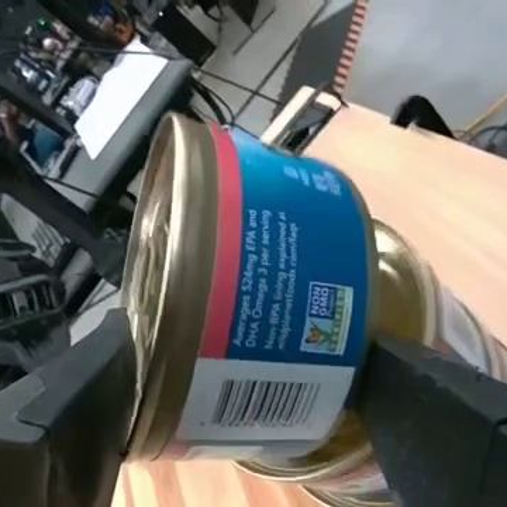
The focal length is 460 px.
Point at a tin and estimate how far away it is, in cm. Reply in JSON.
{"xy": [252, 262], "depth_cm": 8.7}
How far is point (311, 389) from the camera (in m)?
0.093
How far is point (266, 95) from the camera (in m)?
2.991
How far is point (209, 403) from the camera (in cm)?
9.1
